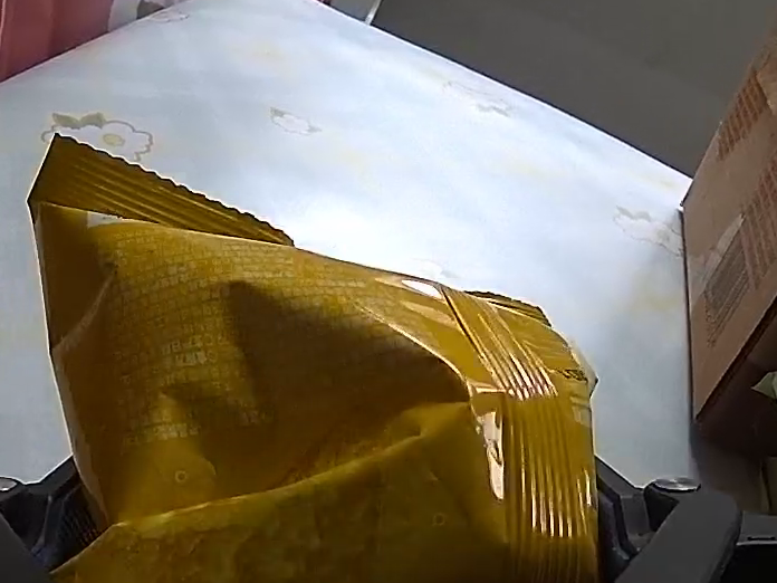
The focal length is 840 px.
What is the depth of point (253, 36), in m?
0.474
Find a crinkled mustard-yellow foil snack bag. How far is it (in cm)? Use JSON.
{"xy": [305, 386], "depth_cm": 11.2}
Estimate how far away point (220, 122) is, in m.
0.375
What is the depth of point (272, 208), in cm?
33.0
